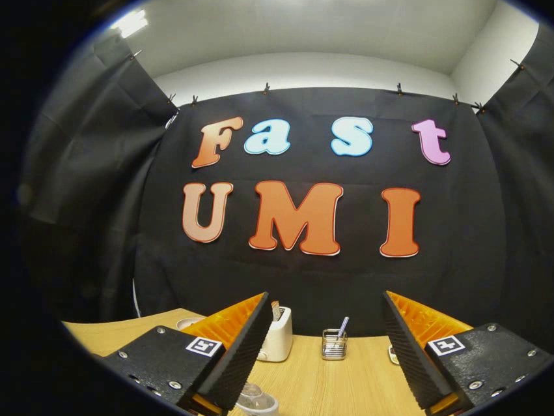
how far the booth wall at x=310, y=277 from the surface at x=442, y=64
2.614 m

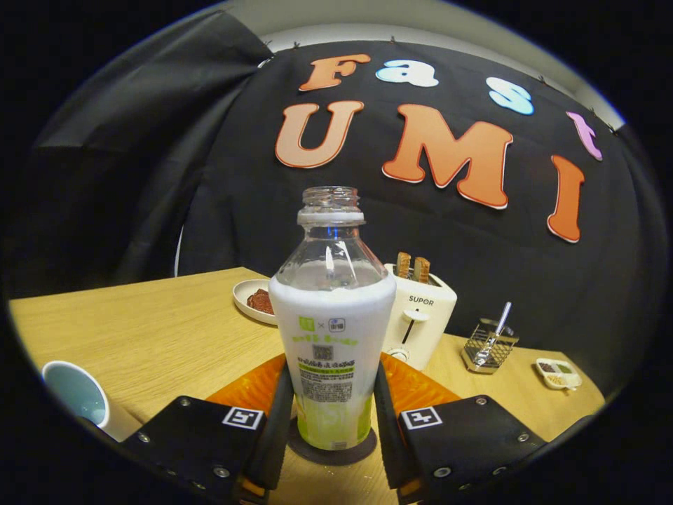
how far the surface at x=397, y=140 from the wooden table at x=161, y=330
0.691 m

